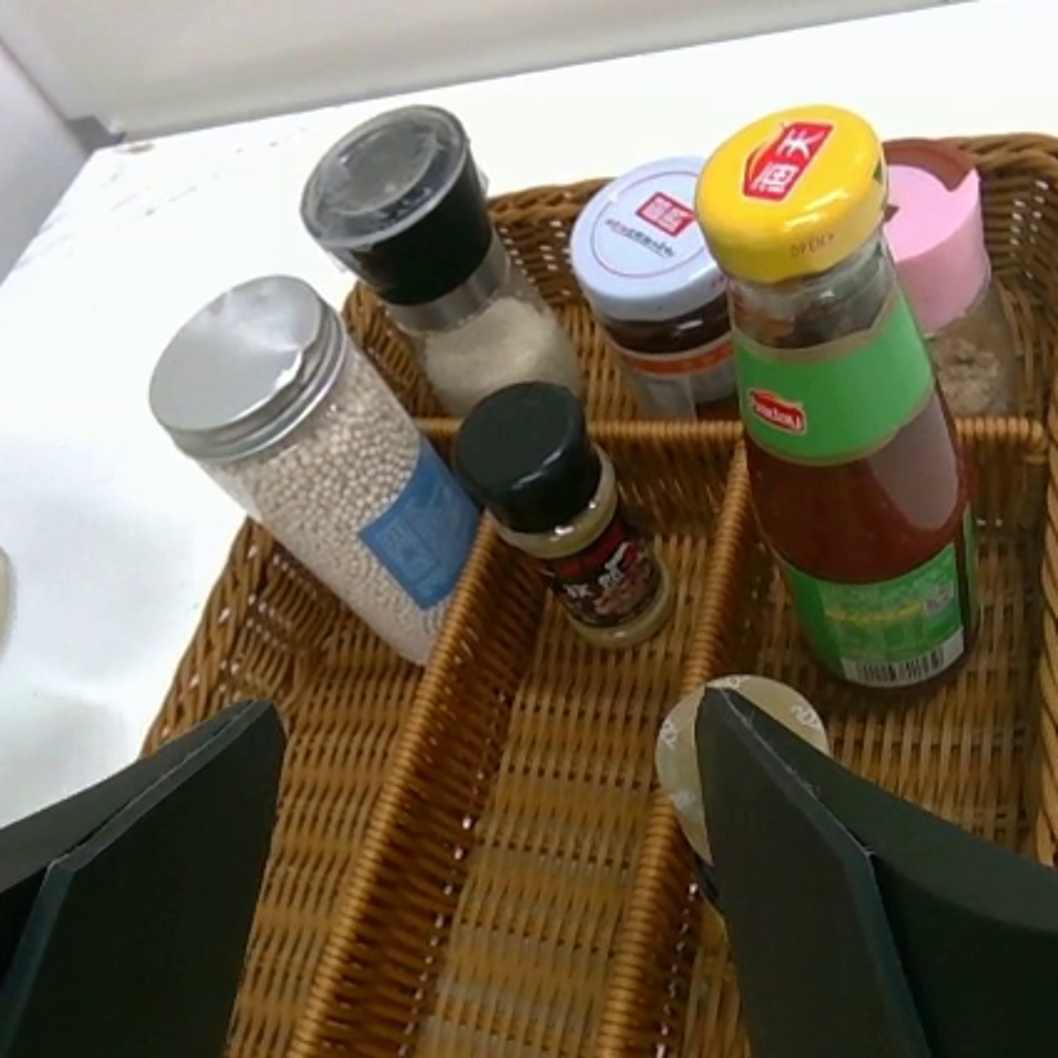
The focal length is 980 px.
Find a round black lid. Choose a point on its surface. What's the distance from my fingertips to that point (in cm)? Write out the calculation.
Where the fingertips would meet: pixel (486, 715), depth ≈ 14.9 cm
Round black lid: pixel (524, 449), depth ≈ 27.4 cm
Forward = object depth - fingertip depth = 27.4 - 14.9 = 12.5 cm
Right of the fingertips ≈ 0.6 cm
Down from the fingertips ≈ -5.8 cm
Distance = √(forward² + right² + down²) = √(12.5² + 0.6² + (-5.8)²) = 13.8 cm
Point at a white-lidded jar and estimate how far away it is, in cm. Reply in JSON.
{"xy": [270, 394], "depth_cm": 26.0}
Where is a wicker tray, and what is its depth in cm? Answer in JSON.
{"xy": [491, 984], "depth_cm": 31.0}
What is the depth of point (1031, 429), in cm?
27.9
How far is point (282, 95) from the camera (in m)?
0.720
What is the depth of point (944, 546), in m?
0.240
